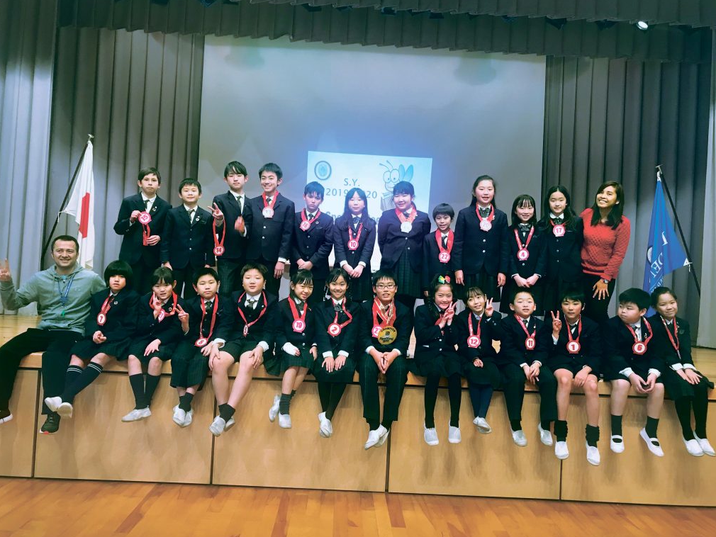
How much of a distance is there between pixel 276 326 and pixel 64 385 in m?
1.23

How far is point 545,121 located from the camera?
7.35 m

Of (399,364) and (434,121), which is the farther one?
(434,121)

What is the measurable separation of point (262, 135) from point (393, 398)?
4.61 m

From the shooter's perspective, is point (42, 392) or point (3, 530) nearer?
point (3, 530)

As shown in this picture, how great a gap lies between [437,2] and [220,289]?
3.41 m

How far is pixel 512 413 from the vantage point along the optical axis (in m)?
3.30

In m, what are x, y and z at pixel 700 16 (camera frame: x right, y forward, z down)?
(3.25, 5.46, -2.40)

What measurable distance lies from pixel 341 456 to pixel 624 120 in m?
6.33

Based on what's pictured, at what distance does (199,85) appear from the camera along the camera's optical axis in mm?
7138

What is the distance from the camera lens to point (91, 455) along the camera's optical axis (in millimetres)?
3291

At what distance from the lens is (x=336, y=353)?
3469 mm

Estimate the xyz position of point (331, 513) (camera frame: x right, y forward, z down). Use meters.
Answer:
(-0.14, 2.95, 1.26)

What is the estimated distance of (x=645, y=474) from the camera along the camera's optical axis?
133 inches

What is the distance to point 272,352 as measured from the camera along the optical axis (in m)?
3.44

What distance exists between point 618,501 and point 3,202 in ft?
22.8

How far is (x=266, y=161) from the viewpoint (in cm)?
703

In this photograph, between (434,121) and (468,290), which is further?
(434,121)

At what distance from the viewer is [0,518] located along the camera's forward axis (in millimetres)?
2678

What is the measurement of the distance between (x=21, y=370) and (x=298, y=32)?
4.62m

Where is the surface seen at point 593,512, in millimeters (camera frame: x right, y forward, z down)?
(1310, 3192, 1357)

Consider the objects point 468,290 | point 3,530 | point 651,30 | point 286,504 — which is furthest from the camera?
point 651,30

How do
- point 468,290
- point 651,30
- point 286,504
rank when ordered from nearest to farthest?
point 286,504, point 468,290, point 651,30
